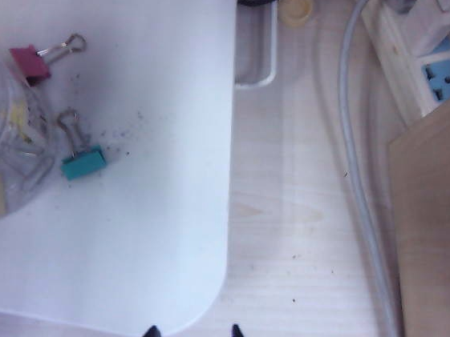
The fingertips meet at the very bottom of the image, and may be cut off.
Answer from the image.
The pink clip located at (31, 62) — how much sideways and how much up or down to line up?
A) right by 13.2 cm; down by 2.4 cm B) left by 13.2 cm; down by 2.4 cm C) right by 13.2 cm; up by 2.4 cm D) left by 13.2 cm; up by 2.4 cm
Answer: D)
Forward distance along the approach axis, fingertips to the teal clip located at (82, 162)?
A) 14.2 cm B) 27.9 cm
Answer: A)
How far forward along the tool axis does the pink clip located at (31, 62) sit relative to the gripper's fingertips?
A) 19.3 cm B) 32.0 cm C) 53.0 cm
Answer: A)
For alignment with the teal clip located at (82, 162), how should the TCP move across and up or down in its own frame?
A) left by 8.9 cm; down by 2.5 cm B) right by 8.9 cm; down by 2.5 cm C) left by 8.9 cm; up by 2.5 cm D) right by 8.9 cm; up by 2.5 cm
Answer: A)
